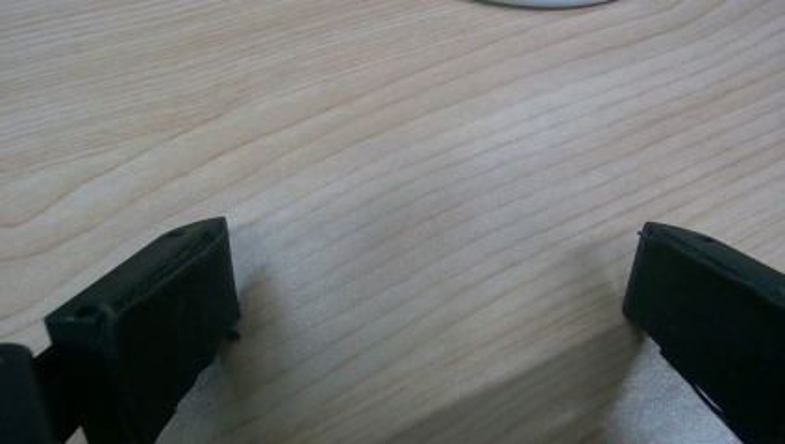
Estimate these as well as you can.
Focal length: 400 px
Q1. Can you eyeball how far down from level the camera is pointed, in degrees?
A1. 68

